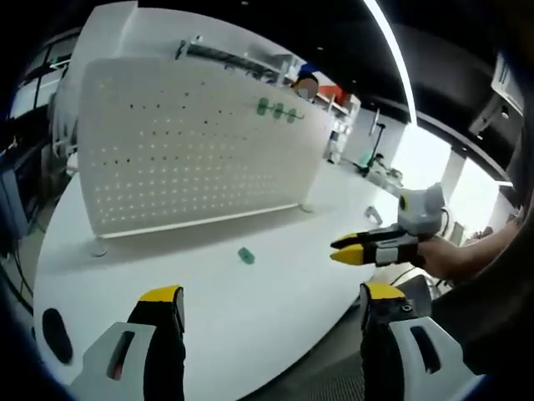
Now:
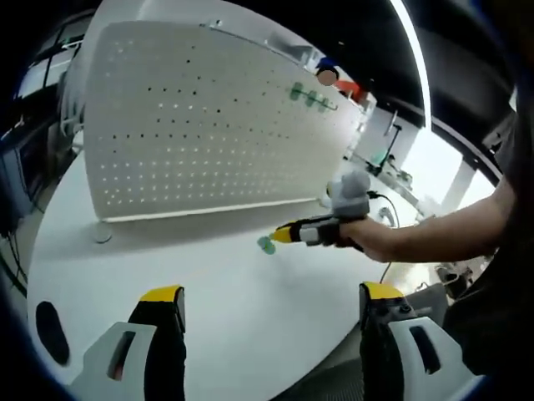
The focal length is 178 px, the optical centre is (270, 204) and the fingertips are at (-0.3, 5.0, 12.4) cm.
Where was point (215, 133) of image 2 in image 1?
[196, 153]
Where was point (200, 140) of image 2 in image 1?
[183, 161]
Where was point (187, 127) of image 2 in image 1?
[168, 150]
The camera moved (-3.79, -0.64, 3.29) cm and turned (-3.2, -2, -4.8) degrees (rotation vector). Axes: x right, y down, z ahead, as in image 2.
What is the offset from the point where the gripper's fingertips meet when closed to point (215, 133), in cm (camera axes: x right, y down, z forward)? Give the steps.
Match in image 1: (196, 153)
Lens distortion: too large to triangulate
Depth ≈ 29.8 cm
Right of the camera ≈ -10.0 cm
Down from the camera ≈ -13.0 cm
Offset = (right, down, depth) − fingertips = (-10.0, -13.0, 29.8) − (-0.3, 5.0, 12.4) = (-9.7, -18.0, 17.4) cm
Between the fingers? no
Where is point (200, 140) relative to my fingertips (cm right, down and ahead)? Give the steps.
Match in image 1: (183, 161)
Lens distortion: too large to triangulate
Depth ≈ 29.1 cm
Right of the camera ≈ -12.6 cm
Down from the camera ≈ -11.5 cm
Offset = (right, down, depth) − fingertips = (-12.6, -11.5, 29.1) − (-0.3, 5.0, 12.4) = (-12.3, -16.5, 16.7) cm
Between the fingers? no
